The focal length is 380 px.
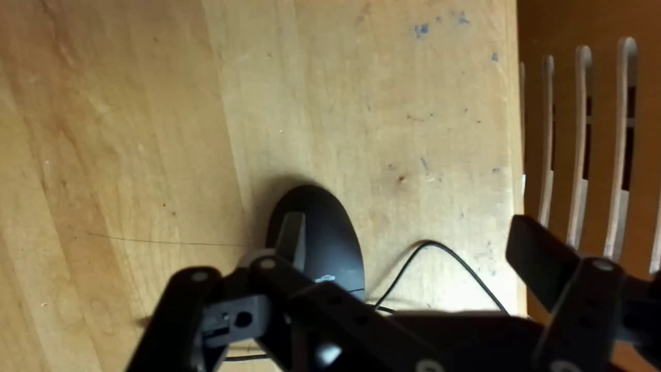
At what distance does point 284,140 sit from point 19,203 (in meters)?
0.161

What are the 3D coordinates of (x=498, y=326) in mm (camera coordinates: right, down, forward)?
(40, 34, 92)

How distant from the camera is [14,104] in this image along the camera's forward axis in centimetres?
21.3

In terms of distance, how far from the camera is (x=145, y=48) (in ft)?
0.703

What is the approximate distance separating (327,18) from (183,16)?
0.081m

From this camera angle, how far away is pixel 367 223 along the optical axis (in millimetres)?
252

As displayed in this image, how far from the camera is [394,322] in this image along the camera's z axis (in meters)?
0.082

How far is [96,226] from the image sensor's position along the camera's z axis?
0.233m

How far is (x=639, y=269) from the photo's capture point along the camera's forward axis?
335mm

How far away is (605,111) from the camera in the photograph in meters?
0.364

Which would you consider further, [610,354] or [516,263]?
[516,263]

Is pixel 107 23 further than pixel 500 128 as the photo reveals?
No

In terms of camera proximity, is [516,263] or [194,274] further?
[516,263]

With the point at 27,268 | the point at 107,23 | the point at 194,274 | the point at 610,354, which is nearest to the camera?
the point at 610,354

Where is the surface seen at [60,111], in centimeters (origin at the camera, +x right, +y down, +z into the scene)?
(-15.6, -4.3, 21.7)

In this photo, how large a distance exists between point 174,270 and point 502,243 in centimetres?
22.2

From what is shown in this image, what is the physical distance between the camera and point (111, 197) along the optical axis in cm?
23.0

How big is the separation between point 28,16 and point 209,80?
9.8cm

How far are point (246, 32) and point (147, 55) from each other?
0.057m

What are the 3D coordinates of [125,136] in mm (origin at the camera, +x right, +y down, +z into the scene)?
(-123, -30, 224)

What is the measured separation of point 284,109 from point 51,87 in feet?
0.427

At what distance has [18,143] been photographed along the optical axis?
0.218 metres

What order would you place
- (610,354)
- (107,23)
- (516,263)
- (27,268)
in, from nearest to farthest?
(610,354)
(516,263)
(107,23)
(27,268)
